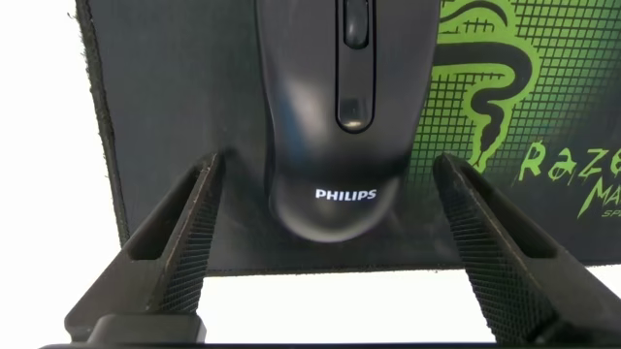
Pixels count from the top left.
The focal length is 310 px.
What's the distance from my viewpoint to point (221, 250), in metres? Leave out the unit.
0.147
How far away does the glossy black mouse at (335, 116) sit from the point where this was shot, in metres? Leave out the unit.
0.097
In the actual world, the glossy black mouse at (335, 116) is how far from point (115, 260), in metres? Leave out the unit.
0.071
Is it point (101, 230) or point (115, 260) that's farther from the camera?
point (101, 230)
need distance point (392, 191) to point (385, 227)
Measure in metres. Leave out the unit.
0.041
